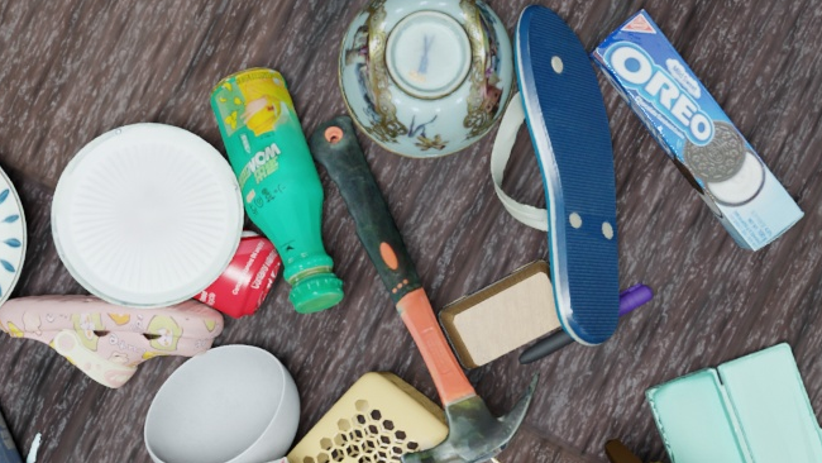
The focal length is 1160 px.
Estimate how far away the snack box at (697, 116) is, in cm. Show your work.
Endpoints: (615, 31), (777, 237)
Real size ≈ 22.9 cm
Size in the image = sqrt((777 - 615)^2 + (237 - 31)^2) = 262 px
Distance from the camera = focal length * real size / size in the image = 1160 * 22.9 / 262 = 101.4 cm
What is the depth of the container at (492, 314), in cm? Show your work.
Endpoints: (450, 342), (553, 290)
Real size ≈ 10.0 cm
Size in the image = sqrt((553 - 450)^2 + (342 - 290)^2) = 115 px
Distance from the camera = focal length * real size / size in the image = 1160 * 10.0 / 115 = 100.9 cm
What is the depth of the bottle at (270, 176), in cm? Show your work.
Endpoints: (240, 71), (321, 310)
Real size ≈ 21.4 cm
Size in the image = sqrt((321 - 240)^2 + (310 - 71)^2) = 252 px
Distance from the camera = focal length * real size / size in the image = 1160 * 21.4 / 252 = 98.5 cm
